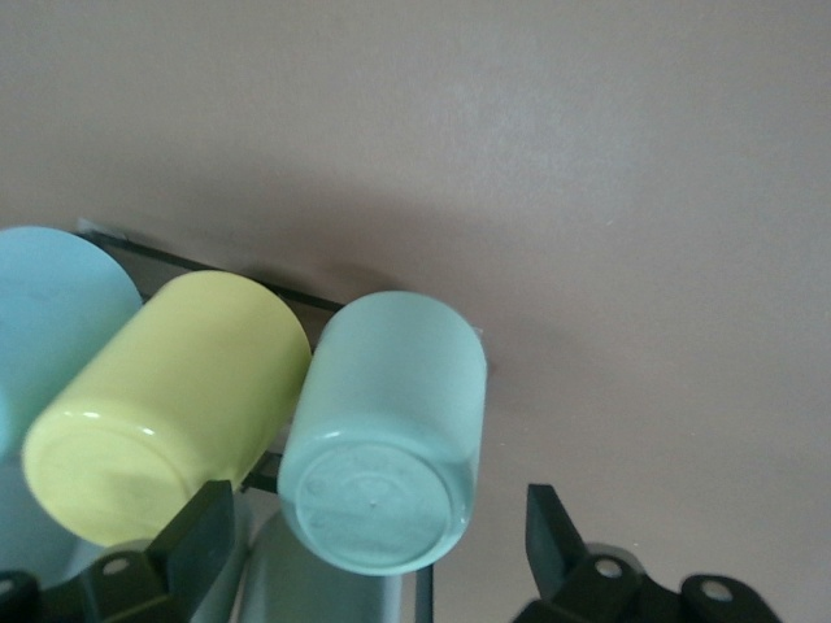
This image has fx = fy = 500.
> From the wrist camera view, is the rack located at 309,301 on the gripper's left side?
yes
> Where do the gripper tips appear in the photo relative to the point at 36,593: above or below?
above
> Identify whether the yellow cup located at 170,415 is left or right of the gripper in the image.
left
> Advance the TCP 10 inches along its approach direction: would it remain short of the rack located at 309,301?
no
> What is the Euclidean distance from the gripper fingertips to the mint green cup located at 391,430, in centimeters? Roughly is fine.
3
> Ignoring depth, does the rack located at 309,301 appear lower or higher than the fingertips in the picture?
higher
